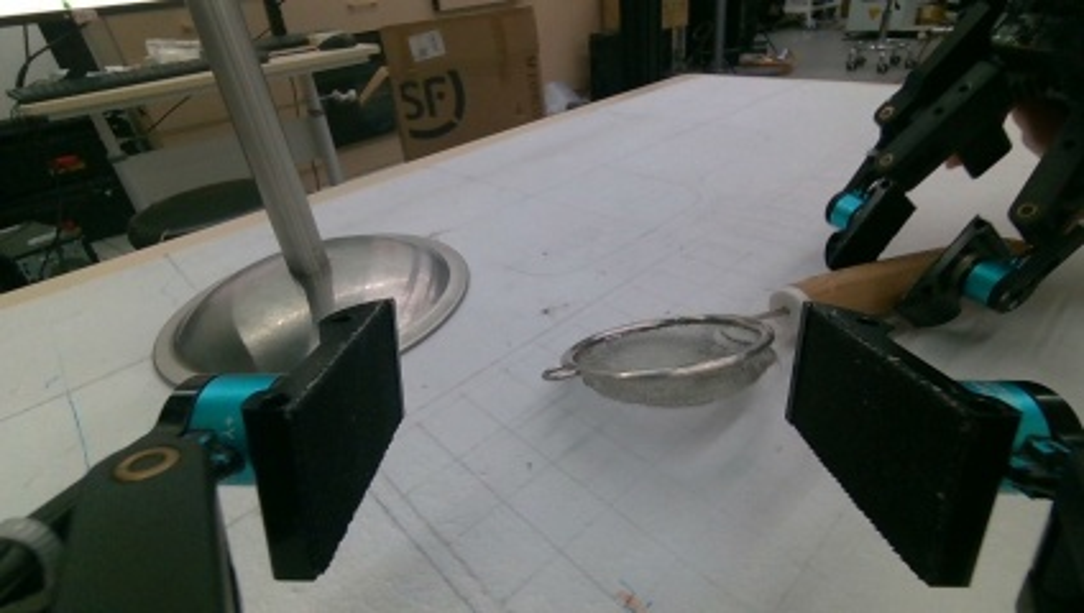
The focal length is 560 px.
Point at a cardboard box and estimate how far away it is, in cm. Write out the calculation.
Position in the image: (464, 75)
Edges: (395, 93), (537, 69)
Span in the image = √((537 - 395)² + (93 - 69)²) = 144 px
Real span ≈ 48.9 cm
Depth = focal length × real span / span in the image = 560 × 48.9 / 144 = 190.2 cm
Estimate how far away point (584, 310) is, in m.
0.247
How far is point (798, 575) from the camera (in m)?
0.134
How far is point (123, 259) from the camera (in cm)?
35.3
